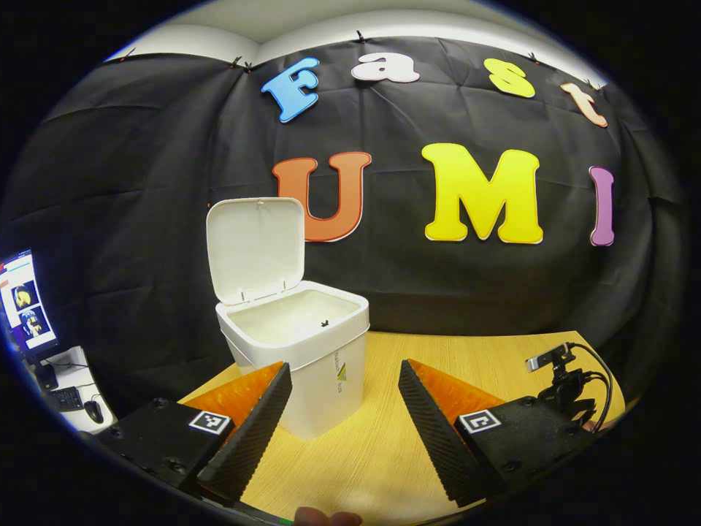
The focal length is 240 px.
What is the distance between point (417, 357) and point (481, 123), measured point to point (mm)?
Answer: ~774 mm
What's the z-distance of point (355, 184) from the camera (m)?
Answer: Close to 0.63 m.
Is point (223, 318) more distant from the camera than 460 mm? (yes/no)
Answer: no
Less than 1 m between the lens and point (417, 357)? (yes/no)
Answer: yes
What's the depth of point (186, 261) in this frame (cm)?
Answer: 66 cm from the camera.
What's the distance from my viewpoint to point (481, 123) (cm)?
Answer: Around 48 cm.
